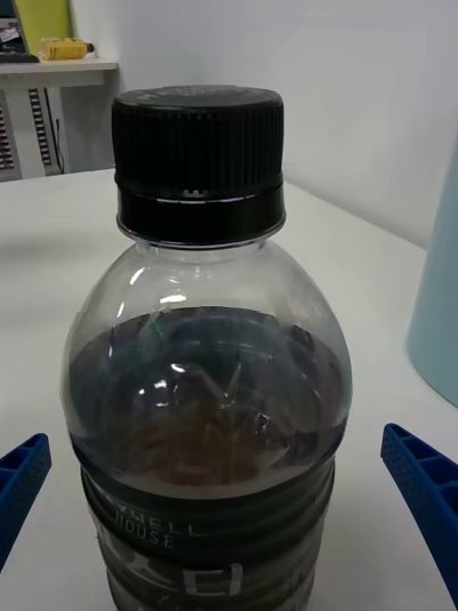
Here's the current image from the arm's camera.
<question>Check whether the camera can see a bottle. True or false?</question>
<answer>true</answer>
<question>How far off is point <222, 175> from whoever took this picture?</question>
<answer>It's 2.9 inches away.</answer>
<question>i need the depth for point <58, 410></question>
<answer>It's 10.4 inches away.</answer>
